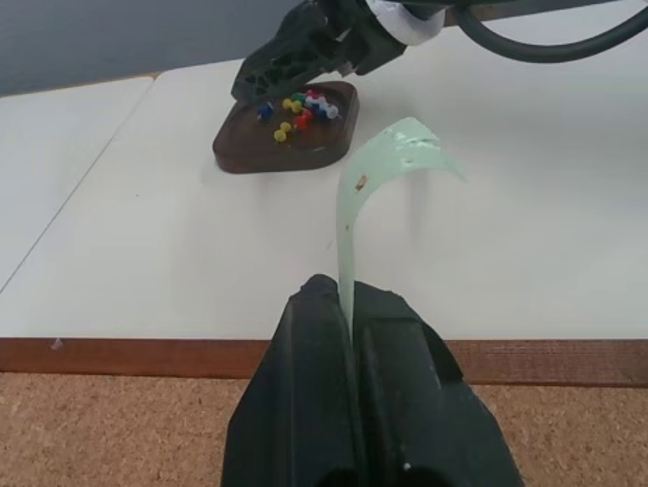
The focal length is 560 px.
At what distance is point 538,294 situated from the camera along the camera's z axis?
229 millimetres

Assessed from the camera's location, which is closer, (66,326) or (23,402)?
(23,402)

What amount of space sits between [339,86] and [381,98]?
0.098 ft

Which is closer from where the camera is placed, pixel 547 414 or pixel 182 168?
pixel 547 414

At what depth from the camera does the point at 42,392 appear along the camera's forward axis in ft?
0.74

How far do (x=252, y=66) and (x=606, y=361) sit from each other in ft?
0.76

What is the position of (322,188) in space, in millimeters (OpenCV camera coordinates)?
(-1, -32, 321)

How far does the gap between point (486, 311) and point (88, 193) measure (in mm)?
275

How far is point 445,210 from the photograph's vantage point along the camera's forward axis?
11.03 inches

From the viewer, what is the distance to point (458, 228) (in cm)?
27.0

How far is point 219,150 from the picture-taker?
1.163ft

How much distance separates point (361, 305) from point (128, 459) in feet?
0.51

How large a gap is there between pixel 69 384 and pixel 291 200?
152 millimetres

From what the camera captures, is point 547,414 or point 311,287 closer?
point 311,287

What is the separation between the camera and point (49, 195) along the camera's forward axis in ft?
1.24

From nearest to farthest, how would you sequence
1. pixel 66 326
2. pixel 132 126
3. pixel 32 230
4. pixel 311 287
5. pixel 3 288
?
pixel 311 287
pixel 66 326
pixel 3 288
pixel 32 230
pixel 132 126

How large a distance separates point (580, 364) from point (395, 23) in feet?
0.52

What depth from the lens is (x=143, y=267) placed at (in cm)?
29.6

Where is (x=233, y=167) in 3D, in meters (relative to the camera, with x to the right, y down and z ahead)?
(-0.058, -0.048, 0.349)

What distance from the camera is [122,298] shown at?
0.28 meters

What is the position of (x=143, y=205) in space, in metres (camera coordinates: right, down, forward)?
(-0.115, -0.024, 0.346)

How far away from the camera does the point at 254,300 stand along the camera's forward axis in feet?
0.85

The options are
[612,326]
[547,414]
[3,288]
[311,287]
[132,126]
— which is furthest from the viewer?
[132,126]
